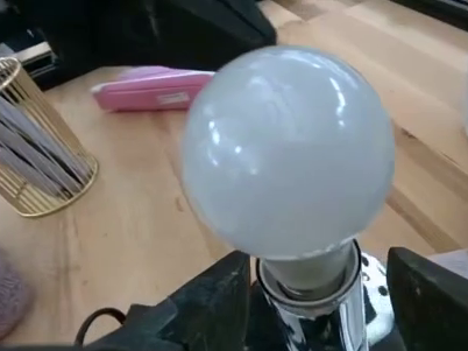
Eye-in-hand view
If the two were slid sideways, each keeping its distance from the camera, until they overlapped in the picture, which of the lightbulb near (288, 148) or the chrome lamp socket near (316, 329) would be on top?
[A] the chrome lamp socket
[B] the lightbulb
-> B
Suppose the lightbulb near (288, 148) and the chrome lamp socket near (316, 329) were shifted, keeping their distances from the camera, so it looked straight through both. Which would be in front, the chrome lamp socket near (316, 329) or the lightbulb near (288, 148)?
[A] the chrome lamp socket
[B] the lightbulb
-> B
